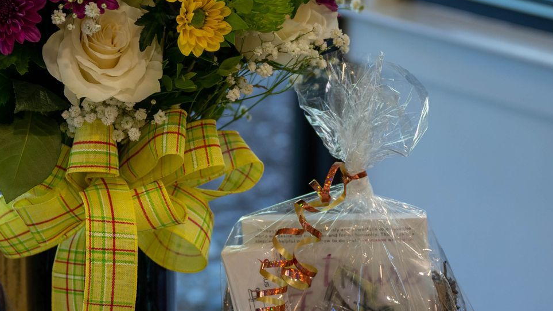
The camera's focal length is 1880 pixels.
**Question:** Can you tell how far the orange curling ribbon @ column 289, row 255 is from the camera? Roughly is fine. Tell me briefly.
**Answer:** Approximately 145 cm.

